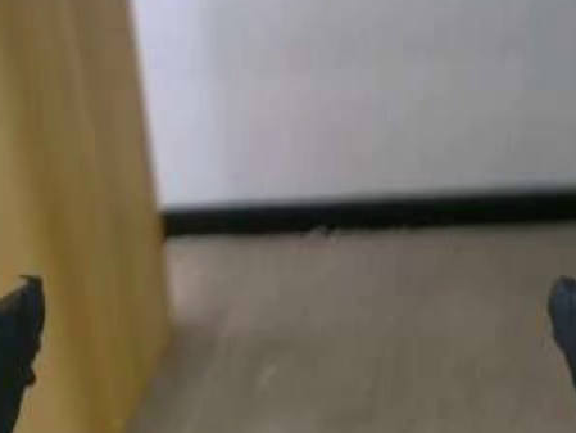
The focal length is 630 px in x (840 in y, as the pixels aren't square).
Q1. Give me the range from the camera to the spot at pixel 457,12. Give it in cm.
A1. 102.3 cm

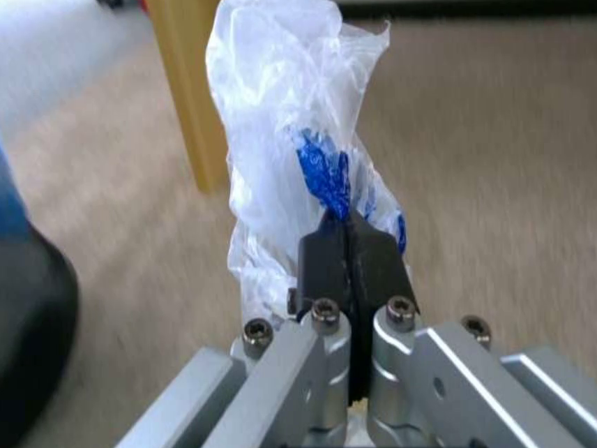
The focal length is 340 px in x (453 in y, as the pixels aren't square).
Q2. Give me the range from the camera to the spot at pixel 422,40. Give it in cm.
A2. 87.3 cm

